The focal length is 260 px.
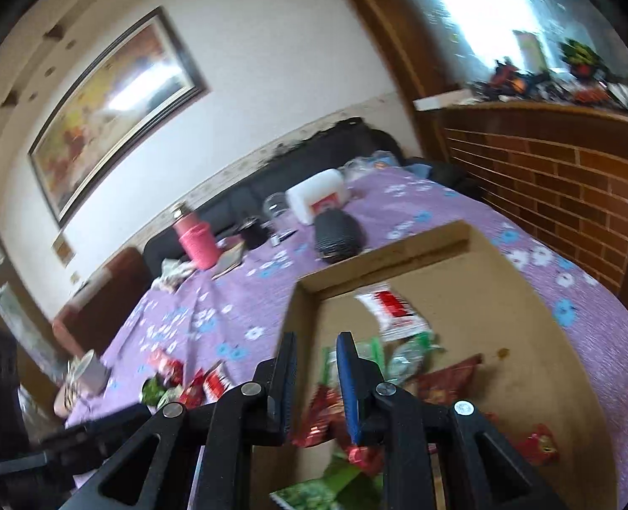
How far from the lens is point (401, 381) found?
0.16m

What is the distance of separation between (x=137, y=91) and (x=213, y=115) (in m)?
0.73

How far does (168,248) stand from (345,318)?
1.70 metres

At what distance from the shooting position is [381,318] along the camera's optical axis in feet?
0.71

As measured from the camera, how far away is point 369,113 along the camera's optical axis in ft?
5.12

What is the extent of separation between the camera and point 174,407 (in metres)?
0.06

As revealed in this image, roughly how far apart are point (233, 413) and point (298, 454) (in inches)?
5.26

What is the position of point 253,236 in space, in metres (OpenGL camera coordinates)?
(-0.139, 0.043, -0.589)

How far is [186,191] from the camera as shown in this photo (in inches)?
66.11

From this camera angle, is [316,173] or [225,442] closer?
[225,442]

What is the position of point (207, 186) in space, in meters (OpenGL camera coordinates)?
(-0.754, 0.494, -1.681)

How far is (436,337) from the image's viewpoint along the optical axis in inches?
7.39

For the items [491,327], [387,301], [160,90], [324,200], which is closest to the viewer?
[491,327]

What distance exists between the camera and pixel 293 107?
1.53 m

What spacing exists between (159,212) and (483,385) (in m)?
2.09

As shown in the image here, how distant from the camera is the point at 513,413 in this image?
0.336 feet

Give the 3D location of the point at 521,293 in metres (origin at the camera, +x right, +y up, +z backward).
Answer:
(0.162, -0.027, -0.151)

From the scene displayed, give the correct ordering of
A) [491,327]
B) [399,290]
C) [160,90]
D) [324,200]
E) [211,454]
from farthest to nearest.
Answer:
[160,90], [324,200], [399,290], [491,327], [211,454]

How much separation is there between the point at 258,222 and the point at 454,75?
1.32 meters

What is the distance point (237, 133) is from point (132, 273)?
1.25 m

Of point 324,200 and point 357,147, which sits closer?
point 324,200

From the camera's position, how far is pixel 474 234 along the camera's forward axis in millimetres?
233

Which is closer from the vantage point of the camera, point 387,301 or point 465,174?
point 387,301
